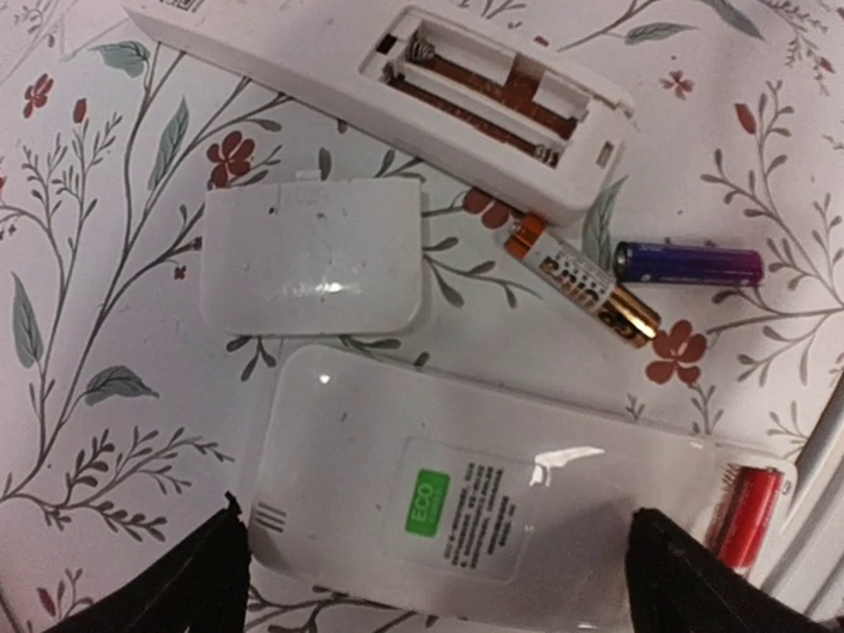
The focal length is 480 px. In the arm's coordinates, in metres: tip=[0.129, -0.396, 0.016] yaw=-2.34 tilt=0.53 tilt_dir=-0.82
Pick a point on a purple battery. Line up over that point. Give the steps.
Purple battery: at (640, 261)
Going straight down, the gripper lands at: (438, 538)
Offset right in the image ~ 0.049 m
Offset up in the image ~ 0.061 m
Image right, in the arm's axes = (cos(yaw), sin(yaw)) = (cos(-2.34), sin(-2.34)) = (-0.696, -0.718)
Image up, in the arm's axes = (-sin(yaw), cos(yaw)) = (0.718, -0.696)
Move = offset right * image right + offset up * image up = 0.049 * (-0.696, -0.718) + 0.061 * (0.718, -0.696) = (0.010, -0.078) m
Goal = tip + move = (0.129, -0.396) + (0.010, -0.078) = (0.139, -0.474) m
Length of the move = sqrt(0.010**2 + (-0.078)**2) = 0.079 m
Lined up already (within 0.02 m)? 0.079 >= 0.02, so no
